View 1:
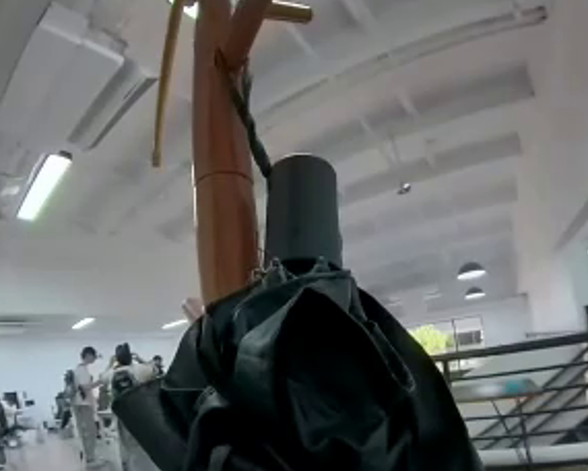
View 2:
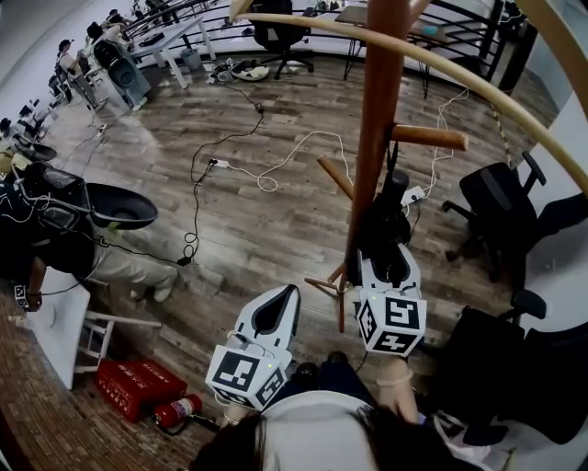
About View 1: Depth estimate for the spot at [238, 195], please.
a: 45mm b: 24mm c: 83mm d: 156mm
d
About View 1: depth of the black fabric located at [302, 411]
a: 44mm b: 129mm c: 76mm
c
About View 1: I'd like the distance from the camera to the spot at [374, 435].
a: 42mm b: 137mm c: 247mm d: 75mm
d
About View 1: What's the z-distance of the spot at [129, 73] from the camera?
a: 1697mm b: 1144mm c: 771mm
a
